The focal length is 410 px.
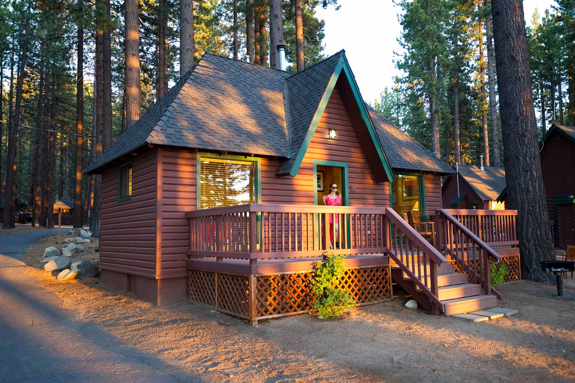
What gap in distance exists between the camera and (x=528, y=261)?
1080 cm

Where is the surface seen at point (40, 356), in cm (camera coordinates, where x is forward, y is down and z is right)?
(548, 222, -331)

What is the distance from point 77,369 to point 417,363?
413 centimetres

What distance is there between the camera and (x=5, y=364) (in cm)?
516

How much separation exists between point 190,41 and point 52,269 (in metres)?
9.12

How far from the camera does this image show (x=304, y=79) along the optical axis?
40.1 ft

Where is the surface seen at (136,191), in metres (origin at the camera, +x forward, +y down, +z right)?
(9.80, -0.01, -3.62)

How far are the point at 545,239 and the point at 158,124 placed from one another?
398 inches

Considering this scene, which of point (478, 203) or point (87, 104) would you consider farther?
point (87, 104)

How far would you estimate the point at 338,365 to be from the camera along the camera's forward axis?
197 inches

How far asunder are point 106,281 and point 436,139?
2832 centimetres

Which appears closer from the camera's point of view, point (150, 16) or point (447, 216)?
point (447, 216)

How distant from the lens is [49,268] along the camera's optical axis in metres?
13.1

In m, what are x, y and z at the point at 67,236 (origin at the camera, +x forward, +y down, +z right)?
(24.00, 2.64, -12.94)

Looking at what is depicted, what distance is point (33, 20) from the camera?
31391 millimetres

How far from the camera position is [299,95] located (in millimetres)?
11836

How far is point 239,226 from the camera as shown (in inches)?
294

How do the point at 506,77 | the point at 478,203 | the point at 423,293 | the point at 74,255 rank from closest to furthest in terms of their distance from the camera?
the point at 423,293
the point at 506,77
the point at 74,255
the point at 478,203

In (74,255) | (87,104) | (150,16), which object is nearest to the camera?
(74,255)

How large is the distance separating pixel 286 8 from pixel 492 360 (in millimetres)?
20919

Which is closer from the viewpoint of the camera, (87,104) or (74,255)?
(74,255)

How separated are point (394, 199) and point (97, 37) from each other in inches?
683

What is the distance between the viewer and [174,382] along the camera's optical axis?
177 inches
